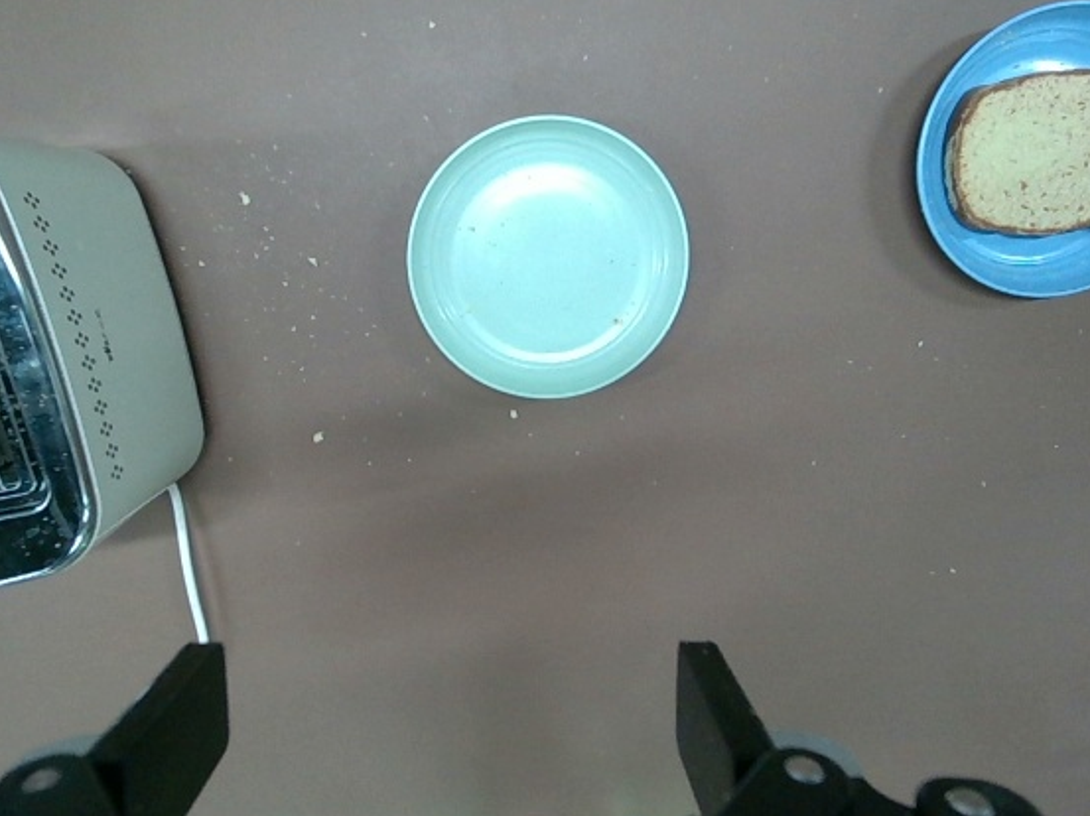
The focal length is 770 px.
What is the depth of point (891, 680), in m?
0.63
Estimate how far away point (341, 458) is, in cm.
59.2
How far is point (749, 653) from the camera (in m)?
0.62
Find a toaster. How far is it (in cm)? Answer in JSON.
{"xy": [34, 414], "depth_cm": 39.9}
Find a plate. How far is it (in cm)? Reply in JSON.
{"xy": [546, 233], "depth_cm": 55.3}
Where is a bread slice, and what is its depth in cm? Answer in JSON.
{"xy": [1037, 148], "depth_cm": 52.7}
